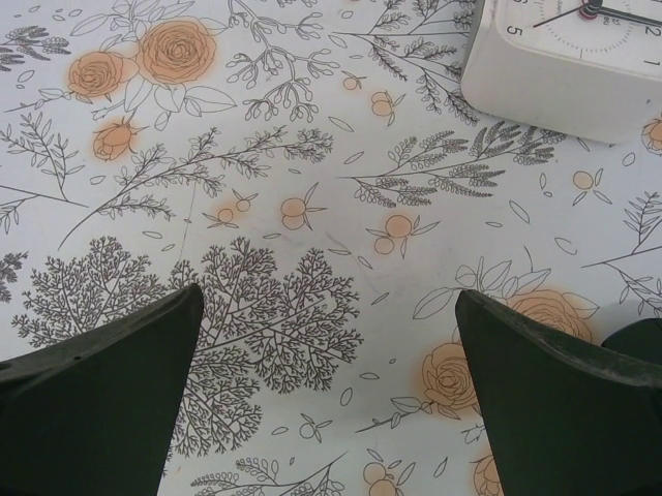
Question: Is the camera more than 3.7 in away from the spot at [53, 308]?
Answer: yes

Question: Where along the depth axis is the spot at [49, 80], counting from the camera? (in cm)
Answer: Approximately 20.0 cm.

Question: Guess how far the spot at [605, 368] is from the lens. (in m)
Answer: Maybe 0.077 m.

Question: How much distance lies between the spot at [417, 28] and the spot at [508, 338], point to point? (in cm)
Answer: They're about 17.1 cm apart.

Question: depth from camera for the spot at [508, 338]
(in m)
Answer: The depth is 0.107 m.

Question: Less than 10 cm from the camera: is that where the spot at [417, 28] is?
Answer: no

